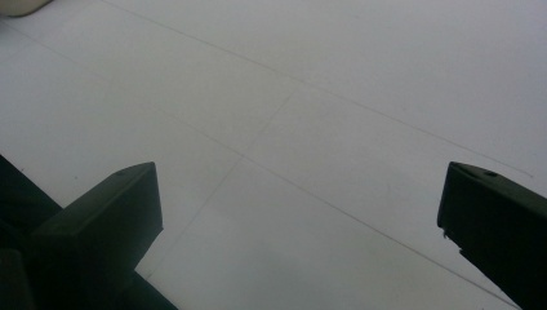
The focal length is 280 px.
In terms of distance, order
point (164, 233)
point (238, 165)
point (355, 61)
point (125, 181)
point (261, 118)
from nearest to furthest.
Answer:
point (125, 181) → point (164, 233) → point (238, 165) → point (261, 118) → point (355, 61)

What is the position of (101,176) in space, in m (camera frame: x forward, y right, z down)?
(0.224, -0.138, 0.017)

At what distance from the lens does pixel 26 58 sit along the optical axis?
0.307 meters

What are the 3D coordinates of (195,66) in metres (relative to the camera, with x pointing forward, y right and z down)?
(0.279, -0.077, -0.089)

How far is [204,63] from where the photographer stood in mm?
281

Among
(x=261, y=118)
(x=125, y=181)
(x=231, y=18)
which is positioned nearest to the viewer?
(x=125, y=181)

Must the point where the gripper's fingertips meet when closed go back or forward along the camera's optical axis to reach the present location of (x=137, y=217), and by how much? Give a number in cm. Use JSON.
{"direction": "back", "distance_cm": 3.8}

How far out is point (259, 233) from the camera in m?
0.192

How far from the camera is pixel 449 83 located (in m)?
0.244

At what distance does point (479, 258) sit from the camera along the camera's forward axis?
0.076m

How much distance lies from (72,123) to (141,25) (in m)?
0.142

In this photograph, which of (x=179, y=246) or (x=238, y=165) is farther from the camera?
(x=238, y=165)

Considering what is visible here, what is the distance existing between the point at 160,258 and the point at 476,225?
0.595 feet

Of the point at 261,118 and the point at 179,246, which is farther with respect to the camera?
the point at 261,118

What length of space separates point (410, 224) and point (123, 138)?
237mm

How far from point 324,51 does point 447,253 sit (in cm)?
20.2

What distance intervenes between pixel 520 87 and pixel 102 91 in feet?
1.247

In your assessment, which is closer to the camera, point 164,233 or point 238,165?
point 164,233

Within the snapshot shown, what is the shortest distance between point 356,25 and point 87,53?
292 millimetres

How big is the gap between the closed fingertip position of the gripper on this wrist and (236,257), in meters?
0.100

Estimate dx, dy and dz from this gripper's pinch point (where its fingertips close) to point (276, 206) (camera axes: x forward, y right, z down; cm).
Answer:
(8.8, -0.6, 2.8)

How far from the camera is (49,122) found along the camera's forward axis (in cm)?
25.9

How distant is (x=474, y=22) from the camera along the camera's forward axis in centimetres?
28.0

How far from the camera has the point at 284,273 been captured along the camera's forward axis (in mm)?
178

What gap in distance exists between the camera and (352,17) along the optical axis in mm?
298

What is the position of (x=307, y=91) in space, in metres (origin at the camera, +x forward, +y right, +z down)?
(0.252, 0.032, -0.058)

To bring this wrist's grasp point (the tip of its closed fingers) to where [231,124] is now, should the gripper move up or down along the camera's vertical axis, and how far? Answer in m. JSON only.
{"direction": "up", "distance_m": 0.035}
